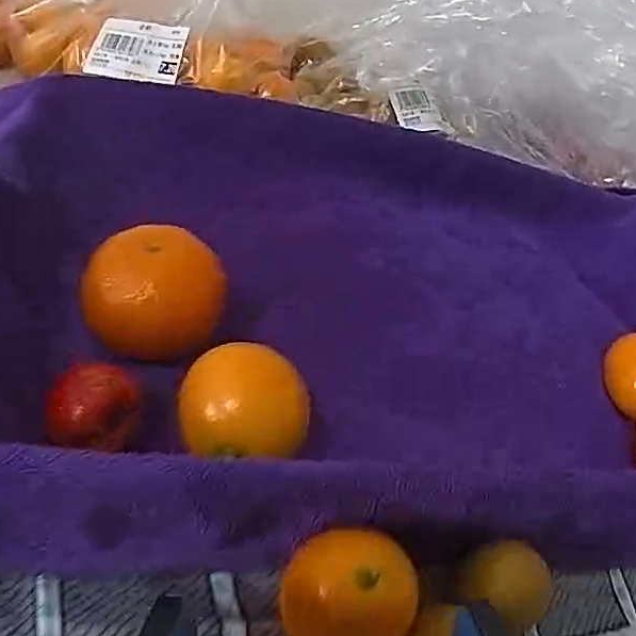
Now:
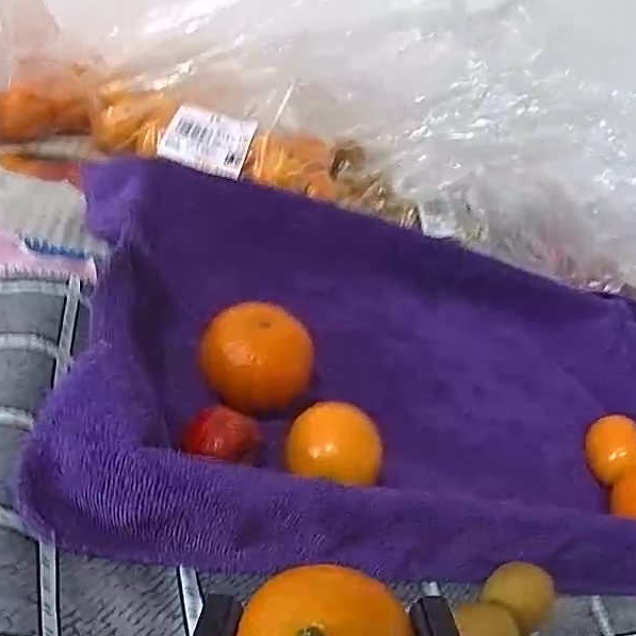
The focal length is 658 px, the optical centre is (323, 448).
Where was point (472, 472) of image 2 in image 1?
[453, 414]
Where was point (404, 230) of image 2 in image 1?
[376, 127]
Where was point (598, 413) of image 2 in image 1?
[618, 331]
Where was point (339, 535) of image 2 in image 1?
[229, 524]
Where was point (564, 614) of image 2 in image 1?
[576, 598]
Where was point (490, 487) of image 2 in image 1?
[477, 432]
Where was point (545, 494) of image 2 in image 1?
[552, 437]
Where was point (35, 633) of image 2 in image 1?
out of view
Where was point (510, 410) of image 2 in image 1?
[508, 331]
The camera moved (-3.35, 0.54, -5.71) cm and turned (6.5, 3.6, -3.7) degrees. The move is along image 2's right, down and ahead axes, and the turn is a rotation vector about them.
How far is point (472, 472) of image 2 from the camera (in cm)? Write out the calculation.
Match in image 1: (453, 414)
Lens distortion: small
Corrected for the turn = (453, 414) rotated by (-6.5, -3.6, 3.7) degrees = (410, 496)
Shift in x = 410 - 472 = -62 px
Pixels from centre = 410 - 323 = 87 px
Depth = (focal length * move right - pixels from centre * move ahead) / shift = (658 * (-3.35) - 87 * (-5.71)) / (-62) = (-2204.3 - (-496.77)) / (-62) = -1707.53 / (-62) = 27.5 cm
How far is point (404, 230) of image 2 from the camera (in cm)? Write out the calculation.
Match in image 1: (376, 127)
Lens distortion: too large to triangulate
Estimated depth ~ 35.0 cm
